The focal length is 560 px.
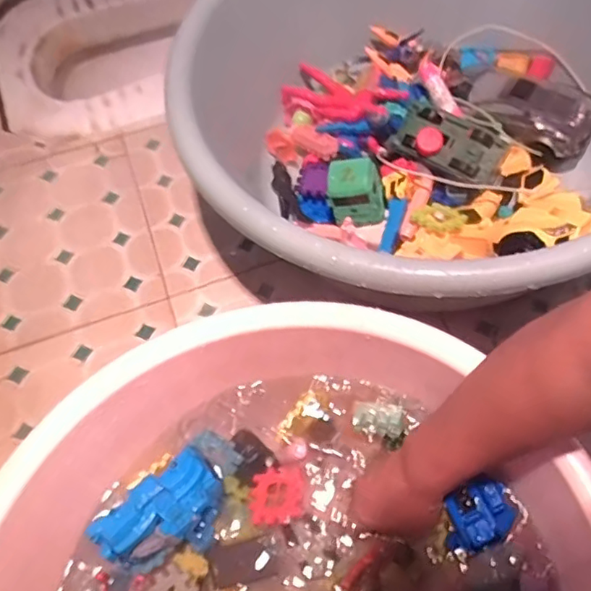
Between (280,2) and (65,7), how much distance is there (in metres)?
0.414

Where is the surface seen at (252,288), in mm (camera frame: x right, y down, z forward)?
(-52, -7, 726)

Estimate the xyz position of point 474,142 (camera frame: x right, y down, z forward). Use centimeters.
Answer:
(21.8, -18.3, 67.5)

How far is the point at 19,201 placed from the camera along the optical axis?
0.842m

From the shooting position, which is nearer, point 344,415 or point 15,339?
point 344,415

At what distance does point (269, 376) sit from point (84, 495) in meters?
0.190

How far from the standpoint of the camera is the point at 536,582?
0.430m

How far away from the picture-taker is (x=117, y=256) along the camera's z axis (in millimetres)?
766

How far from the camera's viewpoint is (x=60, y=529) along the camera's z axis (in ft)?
1.593

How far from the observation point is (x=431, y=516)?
439 millimetres

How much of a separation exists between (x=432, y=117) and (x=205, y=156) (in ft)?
1.032

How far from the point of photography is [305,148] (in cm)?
77.6

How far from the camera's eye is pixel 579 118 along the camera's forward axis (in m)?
0.711

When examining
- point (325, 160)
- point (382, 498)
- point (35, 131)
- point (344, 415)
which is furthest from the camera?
point (35, 131)

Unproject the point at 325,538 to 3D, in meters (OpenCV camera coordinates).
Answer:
(0.028, 0.220, 0.494)

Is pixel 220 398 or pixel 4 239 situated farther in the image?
pixel 4 239

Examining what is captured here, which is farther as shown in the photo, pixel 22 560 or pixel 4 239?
pixel 4 239

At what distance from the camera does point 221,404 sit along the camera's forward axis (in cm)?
56.4

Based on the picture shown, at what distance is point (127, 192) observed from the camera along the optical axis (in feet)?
2.708

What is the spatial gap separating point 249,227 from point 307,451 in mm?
212

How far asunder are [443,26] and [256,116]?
1.106ft

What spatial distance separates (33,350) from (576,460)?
2.002ft

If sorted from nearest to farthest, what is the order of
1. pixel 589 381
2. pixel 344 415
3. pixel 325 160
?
1. pixel 589 381
2. pixel 344 415
3. pixel 325 160
